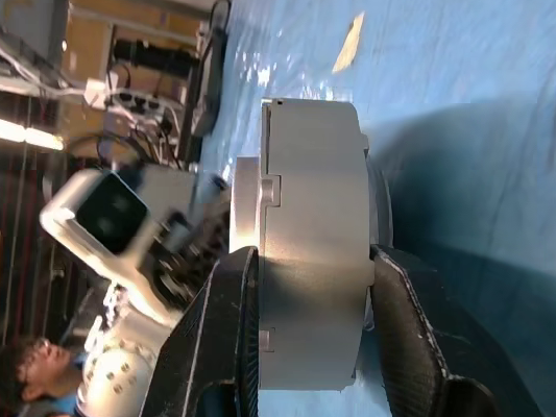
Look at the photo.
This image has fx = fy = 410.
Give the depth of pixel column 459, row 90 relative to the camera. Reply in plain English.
0.126 m or so.
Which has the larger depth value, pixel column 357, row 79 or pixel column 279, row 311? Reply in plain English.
Pixel column 357, row 79 sits farther back.
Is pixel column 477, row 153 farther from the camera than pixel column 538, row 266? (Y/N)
Y
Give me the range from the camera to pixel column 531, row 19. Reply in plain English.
Close to 0.106 m.
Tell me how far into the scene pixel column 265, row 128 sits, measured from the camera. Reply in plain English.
It's roughly 0.110 m from the lens.
